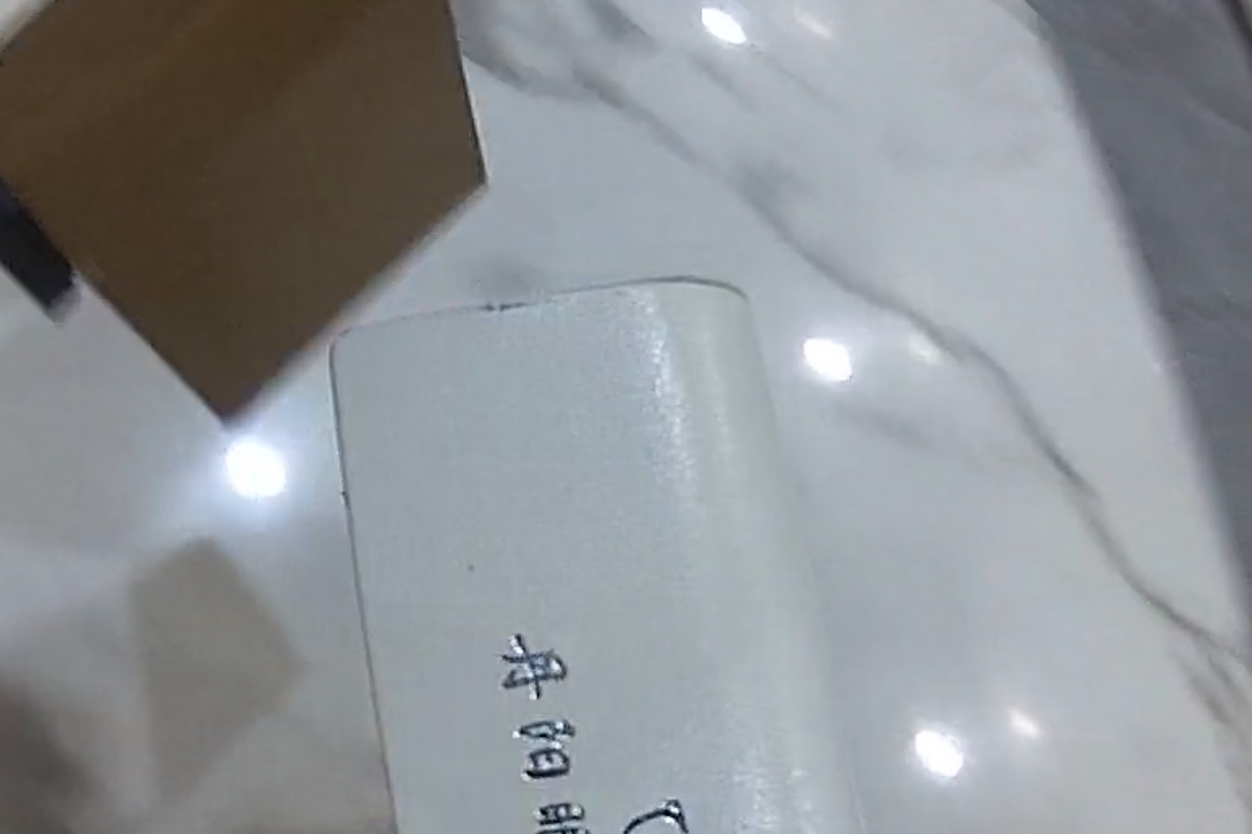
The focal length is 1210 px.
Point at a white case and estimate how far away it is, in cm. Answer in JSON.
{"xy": [597, 697], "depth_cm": 11.0}
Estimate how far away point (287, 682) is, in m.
0.311
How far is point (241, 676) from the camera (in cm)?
30.6
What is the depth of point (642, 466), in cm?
11.3
